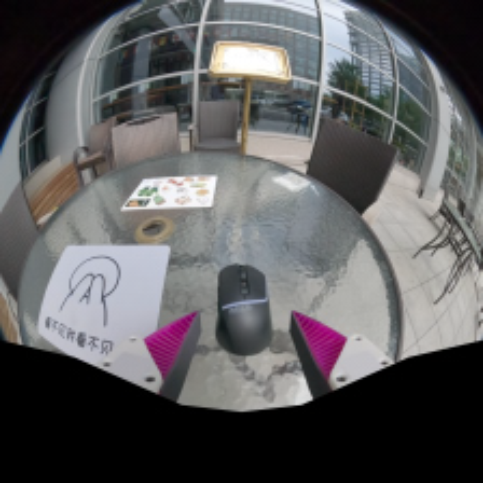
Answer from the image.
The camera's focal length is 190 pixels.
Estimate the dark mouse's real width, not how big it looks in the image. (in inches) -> 2.1 inches
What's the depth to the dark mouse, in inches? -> 7.0 inches
